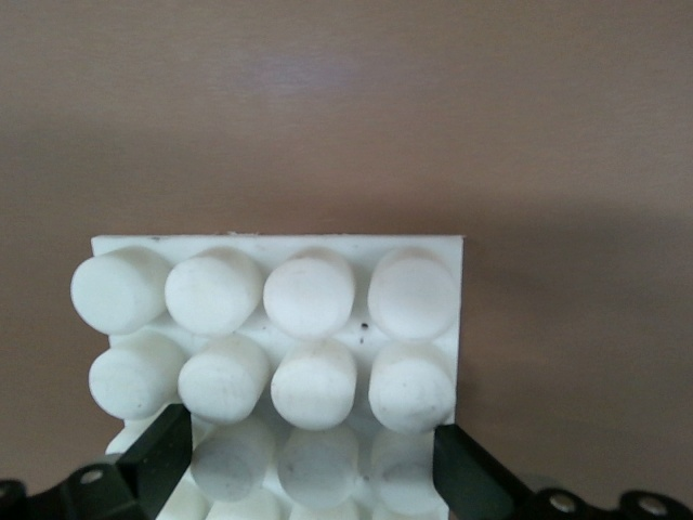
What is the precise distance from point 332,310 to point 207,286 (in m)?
0.039

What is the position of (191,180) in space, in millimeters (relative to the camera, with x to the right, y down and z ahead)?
(-56, -29, 149)

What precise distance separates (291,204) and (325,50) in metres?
0.051

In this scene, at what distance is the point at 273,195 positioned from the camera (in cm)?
14.6

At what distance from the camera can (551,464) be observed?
15.9cm

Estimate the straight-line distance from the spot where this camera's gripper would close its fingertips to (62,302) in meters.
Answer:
0.113

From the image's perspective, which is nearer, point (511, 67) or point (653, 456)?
point (511, 67)

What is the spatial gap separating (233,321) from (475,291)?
8.2cm

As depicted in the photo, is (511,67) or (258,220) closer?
(511,67)

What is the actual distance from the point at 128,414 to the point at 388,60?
144 mm

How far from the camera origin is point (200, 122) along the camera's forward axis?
143 millimetres

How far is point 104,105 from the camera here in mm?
146

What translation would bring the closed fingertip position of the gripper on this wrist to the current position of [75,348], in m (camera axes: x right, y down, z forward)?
(-0.102, -0.024, 0.007)

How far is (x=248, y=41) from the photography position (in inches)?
5.32

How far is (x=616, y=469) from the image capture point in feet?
0.513

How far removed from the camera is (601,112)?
0.128 meters

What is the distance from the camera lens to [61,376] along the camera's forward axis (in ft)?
0.574

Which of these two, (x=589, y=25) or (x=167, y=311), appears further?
(x=167, y=311)

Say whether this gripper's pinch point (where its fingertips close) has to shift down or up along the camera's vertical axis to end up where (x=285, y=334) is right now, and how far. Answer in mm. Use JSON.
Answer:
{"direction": "up", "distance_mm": 37}

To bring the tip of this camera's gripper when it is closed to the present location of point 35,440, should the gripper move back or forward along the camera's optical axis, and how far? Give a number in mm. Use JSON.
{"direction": "forward", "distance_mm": 21}

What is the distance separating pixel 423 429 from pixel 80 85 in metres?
0.165

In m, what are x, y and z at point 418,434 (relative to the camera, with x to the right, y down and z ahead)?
(0.023, 0.059, 0.141)

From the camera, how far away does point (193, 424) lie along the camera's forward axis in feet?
0.496

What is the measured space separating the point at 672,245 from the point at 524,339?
5.6 centimetres

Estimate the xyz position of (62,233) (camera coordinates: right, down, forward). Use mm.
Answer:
(-110, -11, 159)
